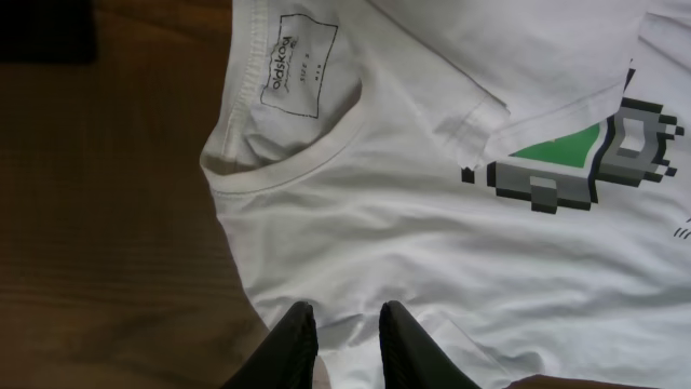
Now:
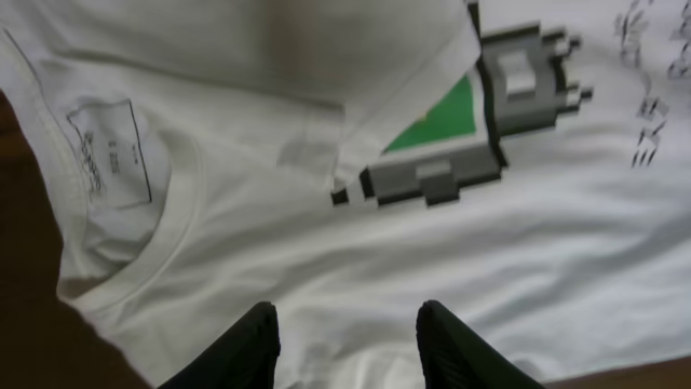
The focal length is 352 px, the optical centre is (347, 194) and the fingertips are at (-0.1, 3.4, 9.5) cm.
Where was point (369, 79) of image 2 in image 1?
[534, 95]
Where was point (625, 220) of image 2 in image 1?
[652, 274]
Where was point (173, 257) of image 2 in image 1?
[315, 172]
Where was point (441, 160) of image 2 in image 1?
[550, 179]
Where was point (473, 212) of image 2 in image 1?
[555, 227]
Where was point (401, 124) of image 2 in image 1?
[537, 139]
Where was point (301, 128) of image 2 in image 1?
[468, 110]
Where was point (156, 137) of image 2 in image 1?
[349, 66]
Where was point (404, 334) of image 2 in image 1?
[463, 302]
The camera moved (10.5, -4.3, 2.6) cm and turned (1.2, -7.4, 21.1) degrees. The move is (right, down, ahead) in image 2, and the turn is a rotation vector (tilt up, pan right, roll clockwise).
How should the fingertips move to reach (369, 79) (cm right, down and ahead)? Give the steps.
Same point in image 1: (534, 95)
Lens distortion: small
Without the rotation = (534, 95) rotated by (-1.2, 7.4, -21.1) degrees = (542, 23)
Shift in x = 542 − 369 = 173 px
Pixels from centre = 542 − 347 = 195 px
Depth = (focal length × move right − pixels from centre × move ahead) / shift = (352 × 10.5 − 195 × 2.6) / 173 = (3696 − 507) / 173 = 3189 / 173 = 18.4 cm
Right of the camera = (x − centre x) × depth / focal length = (369 − 347) × 18.4 / 352 = 1.1 cm
Down from the camera = (y − centre y) × depth / focal length = (79 − 194) × 18.4 / 352 = -6.0 cm
From the fingertips = (right, down, depth) − fingertips = (1.1, -6.0, 18.4) − (-0.1, 3.4, 9.5) = (1.2, -9.4, 8.9) cm
Between the fingers? no
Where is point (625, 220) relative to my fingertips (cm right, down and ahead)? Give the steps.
Same point in image 1: (652, 274)
Lens distortion: small
Without the rotation = (652, 274) rotated by (-1.2, 7.4, -21.1) degrees = (754, 153)
Shift in x = 754 − 625 = 129 px
Pixels from centre = 754 − 347 = 407 px
Depth = (focal length × move right − pixels from centre × move ahead) / shift = (352 × 10.5 − 407 × 2.6) / 129 = (3696 − 1058.2) / 129 = 2637.8 / 129 = 20.4 cm
Right of the camera ≈ 16.3 cm
Down from the camera ≈ 1.6 cm
From the fingertips = (right, down, depth) − fingertips = (16.3, 1.6, 20.4) − (-0.1, 3.4, 9.5) = (16.4, -1.8, 10.9) cm
Between the fingers? no
